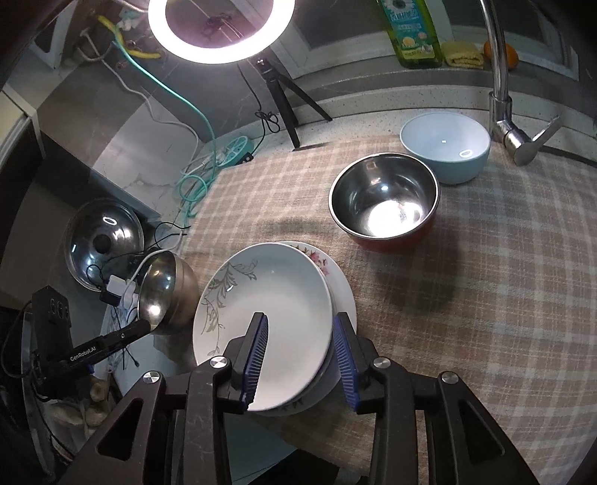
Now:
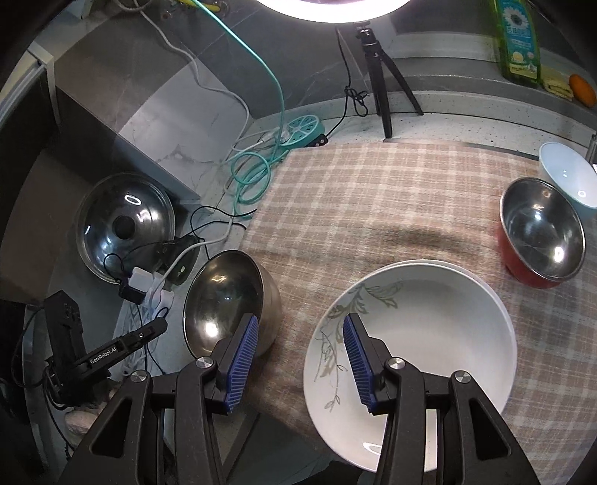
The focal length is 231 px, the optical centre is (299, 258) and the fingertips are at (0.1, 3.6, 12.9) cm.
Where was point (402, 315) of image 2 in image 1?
[261, 284]
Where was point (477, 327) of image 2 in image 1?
[309, 289]
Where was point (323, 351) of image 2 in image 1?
[208, 313]
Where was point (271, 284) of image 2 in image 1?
[184, 272]
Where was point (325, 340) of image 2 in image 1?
[208, 305]
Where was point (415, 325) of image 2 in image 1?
[269, 291]
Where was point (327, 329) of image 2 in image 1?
[209, 297]
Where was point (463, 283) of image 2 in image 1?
[292, 254]
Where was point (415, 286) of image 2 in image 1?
[267, 261]
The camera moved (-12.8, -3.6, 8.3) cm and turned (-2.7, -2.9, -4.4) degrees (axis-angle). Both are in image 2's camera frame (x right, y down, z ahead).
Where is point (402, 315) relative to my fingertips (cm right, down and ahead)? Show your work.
In image 1: (261, 284)
Lens distortion: too large to triangulate
Depth by eye ≈ 19.1 cm
Right of the camera ≈ 9.4 cm
Down from the camera ≈ 5.1 cm
From the fingertips = (right, down, depth) − fingertips = (9.4, 5.1, 19.1) − (0.1, 3.6, 12.9) = (9.3, 1.5, 6.2) cm
Is that point where the fingertips would close? no
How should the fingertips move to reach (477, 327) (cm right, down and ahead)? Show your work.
In image 1: (309, 289)
Lens distortion: too large to triangulate
Depth by eye ≈ 14.3 cm
Right of the camera ≈ 14.7 cm
Down from the camera ≈ 5.7 cm
From the fingertips = (right, down, depth) − fingertips = (14.7, 5.7, 14.3) − (0.1, 3.6, 12.9) = (14.6, 2.1, 1.4) cm
Is that point where the fingertips would close? no
